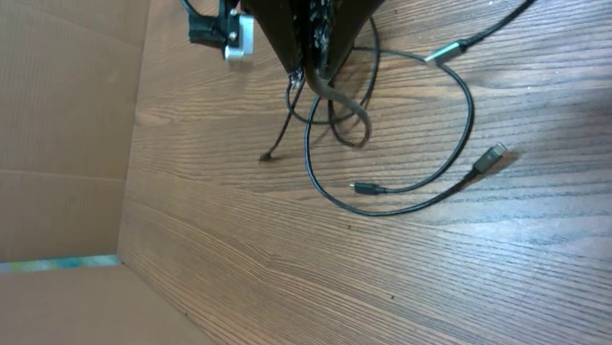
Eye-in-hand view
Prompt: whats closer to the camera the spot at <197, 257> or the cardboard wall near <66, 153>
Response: spot at <197, 257>

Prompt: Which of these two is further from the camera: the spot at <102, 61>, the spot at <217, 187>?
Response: spot at <102, 61>

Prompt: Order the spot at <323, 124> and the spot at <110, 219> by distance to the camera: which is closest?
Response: spot at <323, 124>

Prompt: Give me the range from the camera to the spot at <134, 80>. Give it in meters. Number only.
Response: 0.884

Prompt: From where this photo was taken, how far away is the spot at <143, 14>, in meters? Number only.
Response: 0.893

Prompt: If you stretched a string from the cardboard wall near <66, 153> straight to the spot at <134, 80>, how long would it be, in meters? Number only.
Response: 0.263

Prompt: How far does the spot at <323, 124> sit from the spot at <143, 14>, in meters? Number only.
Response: 0.804

